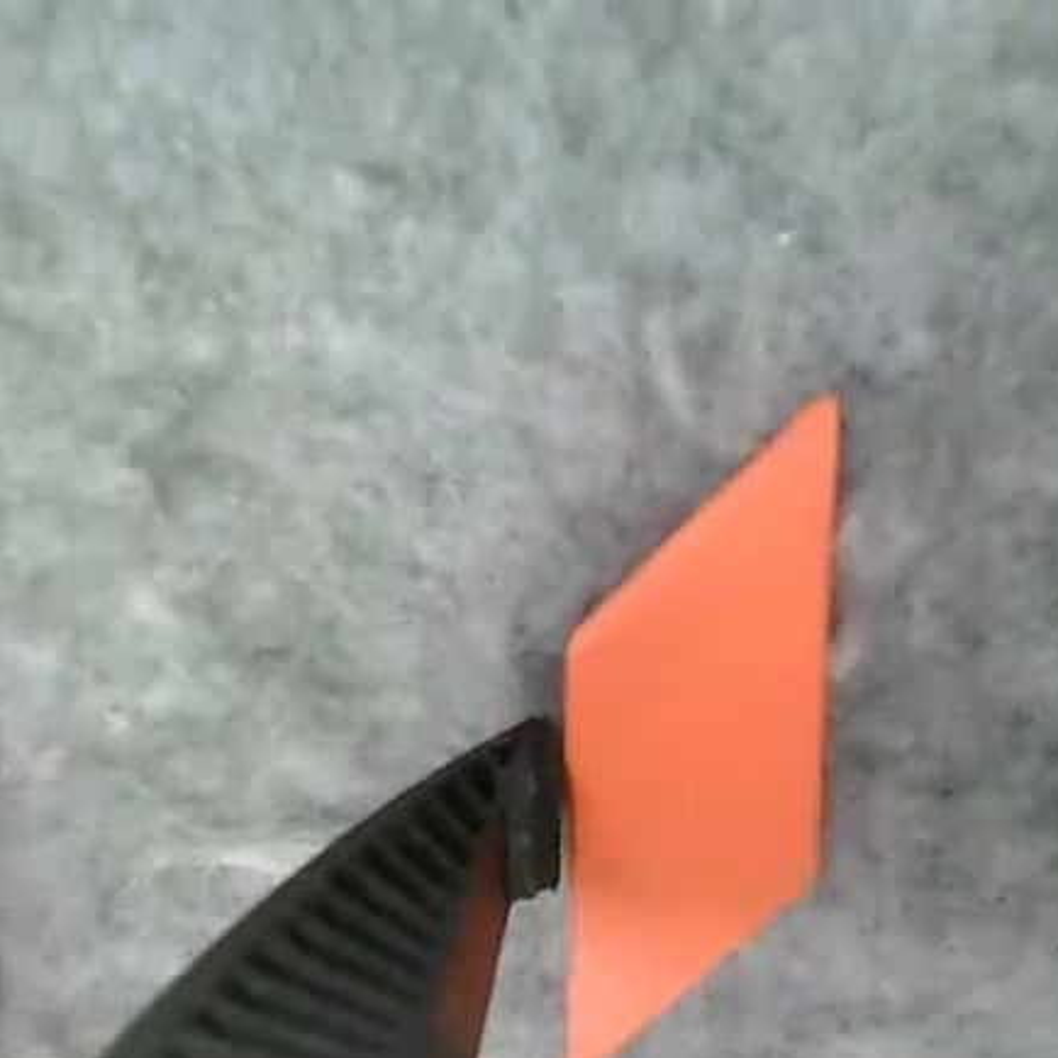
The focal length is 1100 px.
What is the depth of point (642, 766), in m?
0.113
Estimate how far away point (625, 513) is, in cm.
11.2
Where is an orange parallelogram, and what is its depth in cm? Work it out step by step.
Position in the image: (710, 732)
Opposite edges: (563, 730), (824, 741)
Apparent size = √((824 - 563)² + (741 - 730)²) = 261 px
True size ≈ 2.7 cm
Distance = focal length · true size / apparent size = 1100 · 2.7 / 261 = 11.4 cm
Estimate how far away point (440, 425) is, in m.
0.109
